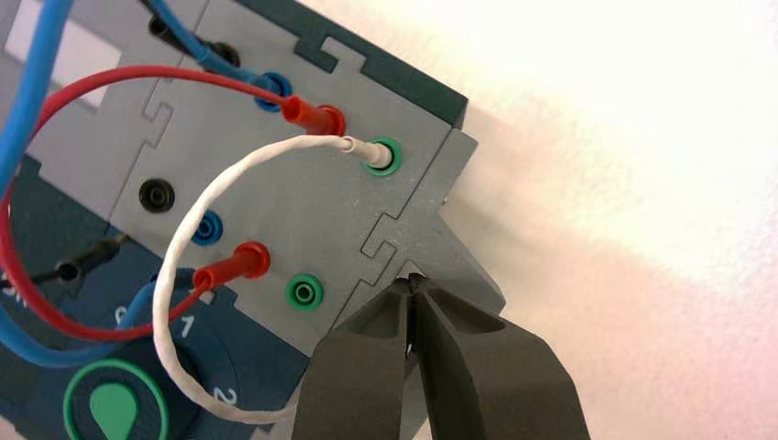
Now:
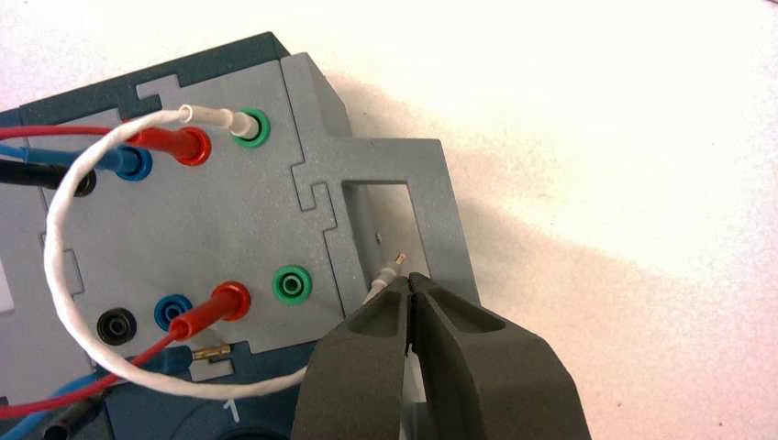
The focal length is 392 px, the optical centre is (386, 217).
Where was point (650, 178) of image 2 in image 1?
out of view
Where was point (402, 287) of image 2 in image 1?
on the gripper
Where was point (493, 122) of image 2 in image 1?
[748, 25]
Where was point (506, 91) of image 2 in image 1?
out of view
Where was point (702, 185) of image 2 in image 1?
out of view
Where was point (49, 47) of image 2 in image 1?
out of view
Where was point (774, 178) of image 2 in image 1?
out of view
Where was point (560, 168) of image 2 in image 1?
out of view
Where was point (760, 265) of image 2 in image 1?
out of view
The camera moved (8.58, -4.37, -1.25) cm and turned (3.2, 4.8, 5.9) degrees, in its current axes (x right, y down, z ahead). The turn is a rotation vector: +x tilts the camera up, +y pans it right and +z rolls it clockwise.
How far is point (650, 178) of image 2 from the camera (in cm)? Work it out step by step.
Same point in image 1: out of view, so can't triangulate
Depth by eye ≈ 20.8 cm
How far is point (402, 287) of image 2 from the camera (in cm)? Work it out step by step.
Same point in image 1: it moves with the camera, so can't triangulate
Depth by eye ≈ 12.2 cm
